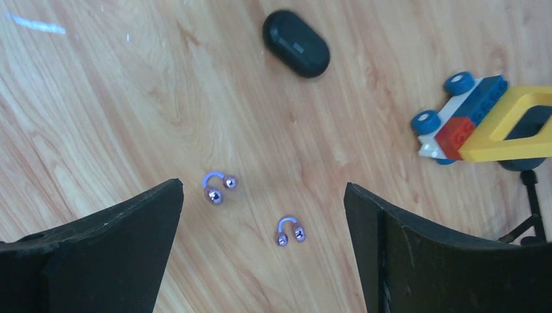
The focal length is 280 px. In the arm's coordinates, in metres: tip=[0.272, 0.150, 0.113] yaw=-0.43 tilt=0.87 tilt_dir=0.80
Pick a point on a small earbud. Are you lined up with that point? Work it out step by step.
Small earbud: pixel (213, 195)
Where the gripper would land if lowered vertically: (224, 168)
Gap right in the picture ≈ -0.011 m
Gap up in the picture ≈ -0.021 m
Picture right, in the arm's axes = (cos(yaw), sin(yaw)) = (cos(-0.43), sin(-0.43)) = (0.909, -0.417)
Picture up, in the arm's axes = (-sin(yaw), cos(yaw)) = (0.417, 0.909)
Move = gap right × picture right + gap up × picture up = -0.011 × (0.909, -0.417) + (-0.021) × (0.417, 0.909) = (-0.019, -0.015) m
New position = tip + move = (0.272, 0.150) + (-0.019, -0.015) = (0.253, 0.135) m
Distance to move = √((-0.019)² + (-0.015)²) = 0.024 m
Lined up (within 0.02 m)? 0.024 ≥ 0.02, so no
